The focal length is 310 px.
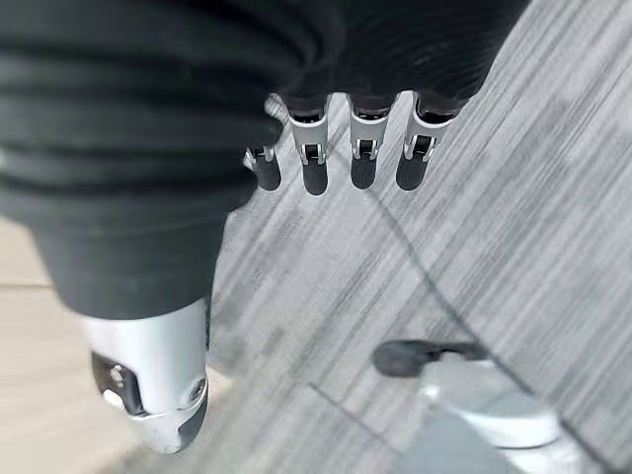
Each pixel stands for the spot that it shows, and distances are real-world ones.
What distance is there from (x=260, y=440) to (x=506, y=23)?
27.47 inches

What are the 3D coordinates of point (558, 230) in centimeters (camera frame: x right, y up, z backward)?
(43.5, 3.5, -53.0)

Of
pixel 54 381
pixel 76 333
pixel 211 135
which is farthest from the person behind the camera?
pixel 76 333

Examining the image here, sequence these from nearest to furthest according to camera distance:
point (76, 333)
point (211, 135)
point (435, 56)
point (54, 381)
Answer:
point (211, 135), point (435, 56), point (54, 381), point (76, 333)

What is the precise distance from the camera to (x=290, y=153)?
64.9 cm

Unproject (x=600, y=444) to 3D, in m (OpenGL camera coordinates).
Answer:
(0.476, -0.308, -0.485)

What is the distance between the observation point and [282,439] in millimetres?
602

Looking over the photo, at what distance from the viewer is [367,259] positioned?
59.4 cm

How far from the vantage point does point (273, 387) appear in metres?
0.614

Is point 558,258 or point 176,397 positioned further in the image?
point 558,258

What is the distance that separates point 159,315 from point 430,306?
569 millimetres

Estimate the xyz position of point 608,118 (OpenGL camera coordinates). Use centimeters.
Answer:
(52.5, 22.5, -52.7)

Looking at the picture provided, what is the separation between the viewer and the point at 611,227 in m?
0.514

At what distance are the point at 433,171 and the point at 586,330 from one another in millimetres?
362

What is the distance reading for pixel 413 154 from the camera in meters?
0.154

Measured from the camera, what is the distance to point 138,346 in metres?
0.066

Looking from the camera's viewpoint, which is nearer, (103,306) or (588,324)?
(103,306)

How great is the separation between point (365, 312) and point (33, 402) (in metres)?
0.488

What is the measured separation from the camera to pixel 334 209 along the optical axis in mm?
617

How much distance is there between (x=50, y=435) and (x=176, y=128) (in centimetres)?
42.4

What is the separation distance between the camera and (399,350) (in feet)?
1.838

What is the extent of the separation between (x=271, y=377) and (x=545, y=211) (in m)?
0.578

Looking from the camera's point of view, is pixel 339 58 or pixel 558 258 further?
pixel 558 258
